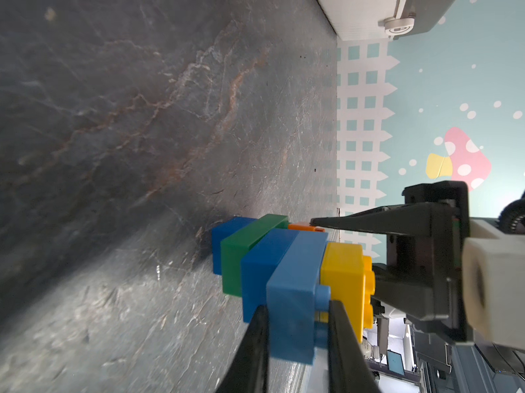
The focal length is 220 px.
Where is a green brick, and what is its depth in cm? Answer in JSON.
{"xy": [240, 243], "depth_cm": 12.9}
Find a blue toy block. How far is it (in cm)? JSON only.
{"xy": [260, 263], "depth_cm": 10.8}
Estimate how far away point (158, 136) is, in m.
0.109
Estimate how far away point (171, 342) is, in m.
0.124
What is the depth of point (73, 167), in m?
0.078
